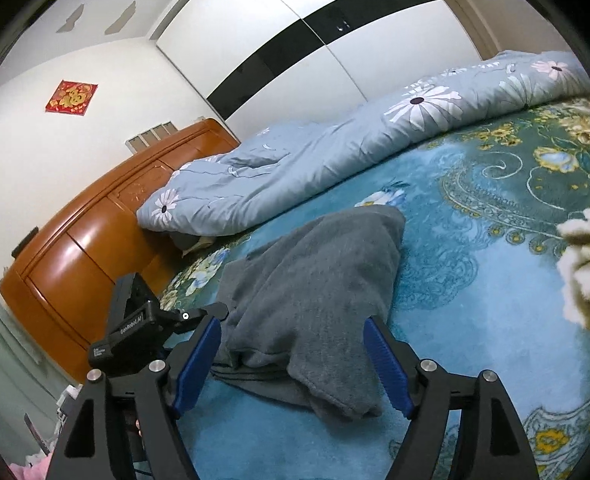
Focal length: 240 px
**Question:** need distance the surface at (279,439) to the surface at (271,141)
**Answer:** roughly 1155 mm

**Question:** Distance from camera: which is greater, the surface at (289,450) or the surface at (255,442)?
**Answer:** the surface at (255,442)

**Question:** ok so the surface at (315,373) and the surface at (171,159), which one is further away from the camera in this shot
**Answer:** the surface at (171,159)

